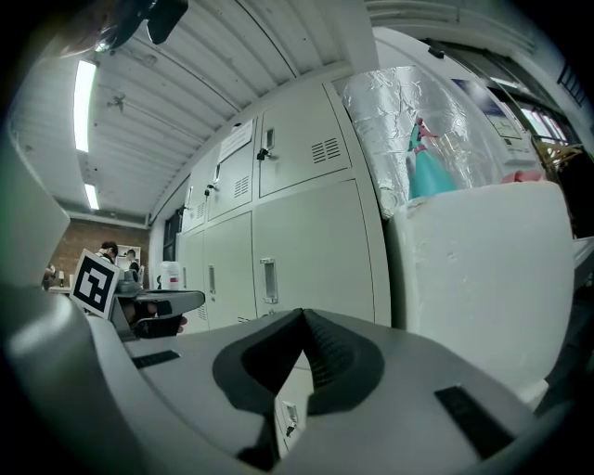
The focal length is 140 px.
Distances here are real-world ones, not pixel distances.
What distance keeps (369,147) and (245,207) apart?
41.7 cm

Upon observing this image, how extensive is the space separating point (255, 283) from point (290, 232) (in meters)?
0.174

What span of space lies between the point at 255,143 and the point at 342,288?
54.9cm

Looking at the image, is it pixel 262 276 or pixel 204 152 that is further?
pixel 204 152

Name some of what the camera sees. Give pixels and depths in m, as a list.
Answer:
- closed doors (315,250): 0.299 m

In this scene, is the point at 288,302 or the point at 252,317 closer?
the point at 288,302

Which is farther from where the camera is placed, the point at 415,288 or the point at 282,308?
the point at 282,308

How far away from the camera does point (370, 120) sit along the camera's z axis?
0.347 metres

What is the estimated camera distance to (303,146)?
0.349 m

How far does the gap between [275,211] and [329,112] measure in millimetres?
336

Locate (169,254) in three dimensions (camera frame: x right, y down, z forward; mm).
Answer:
(-3400, 438, 2935)

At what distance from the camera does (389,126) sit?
0.319 meters

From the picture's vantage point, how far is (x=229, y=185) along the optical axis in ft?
1.591

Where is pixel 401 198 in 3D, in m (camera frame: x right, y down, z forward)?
(0.256, -0.097, 0.295)

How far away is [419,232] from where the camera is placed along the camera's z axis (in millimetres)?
168

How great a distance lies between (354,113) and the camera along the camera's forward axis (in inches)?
14.76

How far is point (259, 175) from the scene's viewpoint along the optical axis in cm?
41.2

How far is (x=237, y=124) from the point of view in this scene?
61.5cm
